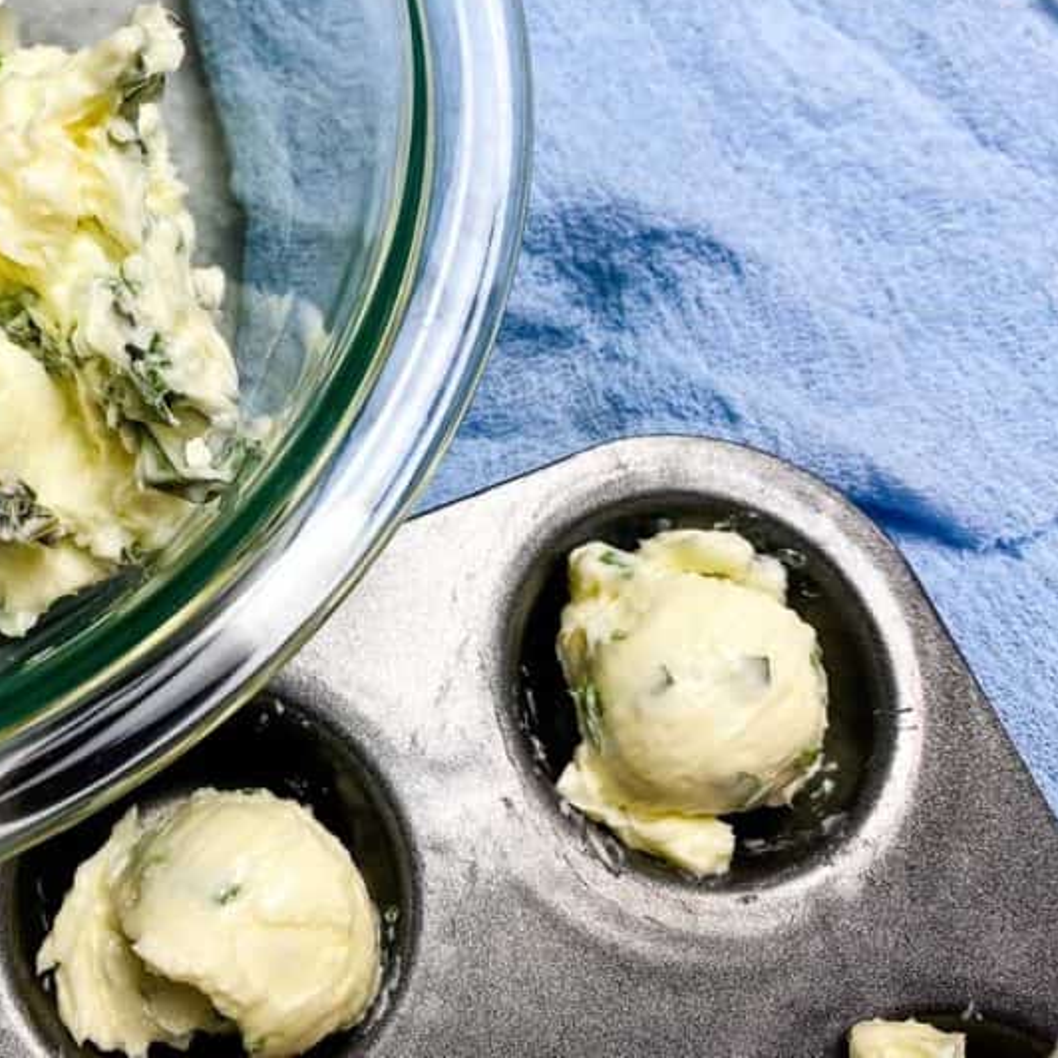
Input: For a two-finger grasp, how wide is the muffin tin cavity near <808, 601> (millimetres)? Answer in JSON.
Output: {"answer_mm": 48}
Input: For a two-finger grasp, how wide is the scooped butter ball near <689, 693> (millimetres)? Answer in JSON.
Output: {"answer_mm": 29}
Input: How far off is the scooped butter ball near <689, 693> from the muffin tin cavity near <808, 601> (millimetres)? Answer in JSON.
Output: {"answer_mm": 25}
